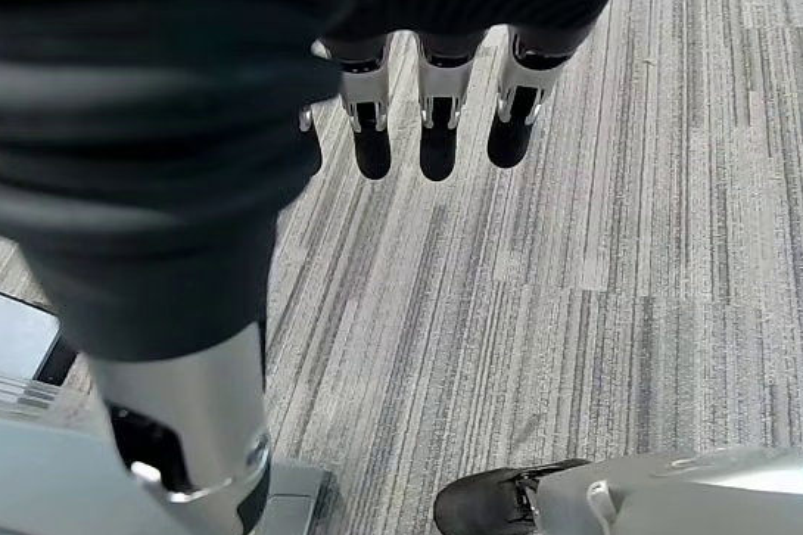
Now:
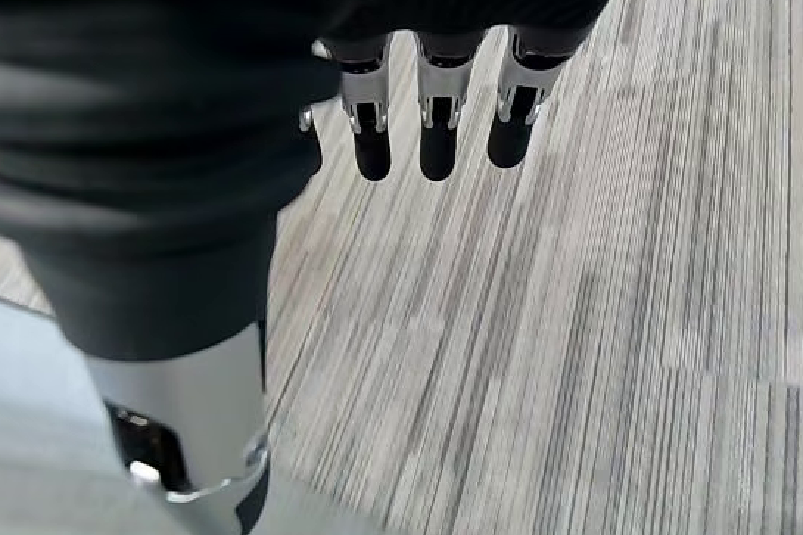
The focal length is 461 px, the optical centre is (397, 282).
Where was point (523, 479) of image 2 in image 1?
[373, 382]
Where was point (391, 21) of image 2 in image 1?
on the gripper
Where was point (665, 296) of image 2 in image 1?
[499, 224]
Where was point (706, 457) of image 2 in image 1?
[521, 349]
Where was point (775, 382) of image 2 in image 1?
[574, 288]
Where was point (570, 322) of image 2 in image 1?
[422, 246]
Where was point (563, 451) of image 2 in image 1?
[409, 355]
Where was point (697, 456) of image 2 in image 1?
[514, 349]
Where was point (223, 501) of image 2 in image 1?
on the gripper
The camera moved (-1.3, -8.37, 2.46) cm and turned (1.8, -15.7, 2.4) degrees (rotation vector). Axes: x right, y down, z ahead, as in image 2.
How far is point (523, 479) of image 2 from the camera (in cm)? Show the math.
Match in image 1: (373, 382)
Lens distortion: small
Corrected for the turn = (373, 382) rotated by (-1.8, 15.7, -2.4) degrees = (506, 398)
Disparity in y = 398 - 479 = -81 px
Pixels from centre = 398 - 282 = 116 px
Depth = (focal length * move down - pixels from centre * move ahead) / disparity = (461 * (-8.37) - 116 * 2.46) / (-81) = (-3858.57 - 285.36) / (-81) = -4143.93 / (-81) = 51.2 cm
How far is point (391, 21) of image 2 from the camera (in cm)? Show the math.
Match in image 1: it moves with the camera, so can't triangulate
Depth ≈ 7.8 cm
